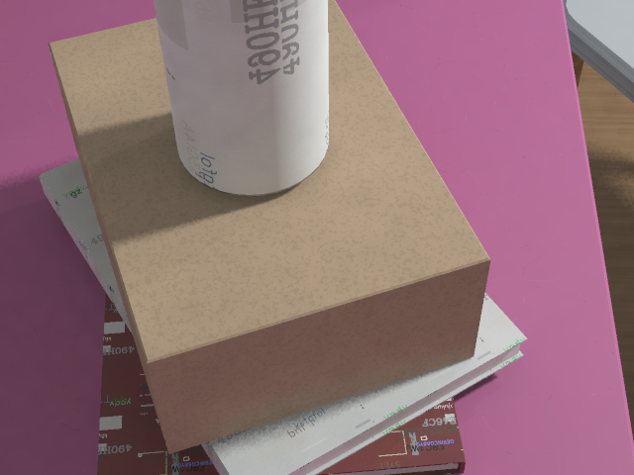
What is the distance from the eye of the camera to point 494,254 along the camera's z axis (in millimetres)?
553

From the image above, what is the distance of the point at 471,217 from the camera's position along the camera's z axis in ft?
1.870

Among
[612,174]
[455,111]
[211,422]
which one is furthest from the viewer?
[612,174]

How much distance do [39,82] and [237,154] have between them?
0.262 meters

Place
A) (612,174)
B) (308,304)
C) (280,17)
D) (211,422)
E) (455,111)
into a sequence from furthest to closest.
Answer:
1. (612,174)
2. (455,111)
3. (211,422)
4. (308,304)
5. (280,17)

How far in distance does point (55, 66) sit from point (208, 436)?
191 millimetres

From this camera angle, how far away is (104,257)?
0.524m

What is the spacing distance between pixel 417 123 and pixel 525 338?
17.4 cm

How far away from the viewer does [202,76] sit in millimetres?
400

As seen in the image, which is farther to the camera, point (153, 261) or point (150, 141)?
point (150, 141)

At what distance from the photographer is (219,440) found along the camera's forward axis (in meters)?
0.458

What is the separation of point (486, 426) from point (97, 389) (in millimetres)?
182

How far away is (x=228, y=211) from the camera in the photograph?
1.466 ft

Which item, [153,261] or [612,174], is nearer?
[153,261]

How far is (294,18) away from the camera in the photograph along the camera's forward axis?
38.4 centimetres

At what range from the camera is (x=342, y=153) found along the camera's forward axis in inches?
18.40

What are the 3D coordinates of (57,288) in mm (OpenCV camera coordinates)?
(-132, 26, 543)

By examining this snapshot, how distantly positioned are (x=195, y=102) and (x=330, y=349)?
114mm

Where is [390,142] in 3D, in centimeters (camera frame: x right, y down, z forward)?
(3.3, -4.2, 47.2)

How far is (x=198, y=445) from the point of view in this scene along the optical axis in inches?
18.61

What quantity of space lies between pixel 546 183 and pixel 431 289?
7.14 inches

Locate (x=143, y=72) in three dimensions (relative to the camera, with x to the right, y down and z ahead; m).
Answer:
(-0.082, -0.078, 0.503)

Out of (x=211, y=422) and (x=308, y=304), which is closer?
(x=308, y=304)
